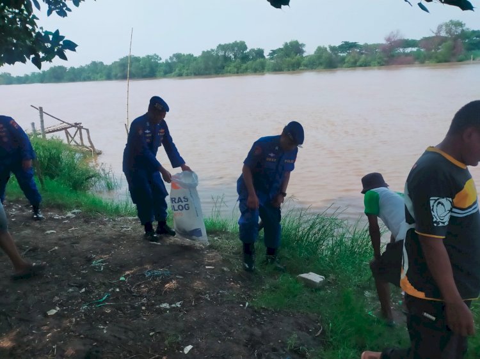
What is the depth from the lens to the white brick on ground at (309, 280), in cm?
374.2
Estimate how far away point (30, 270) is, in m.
3.467
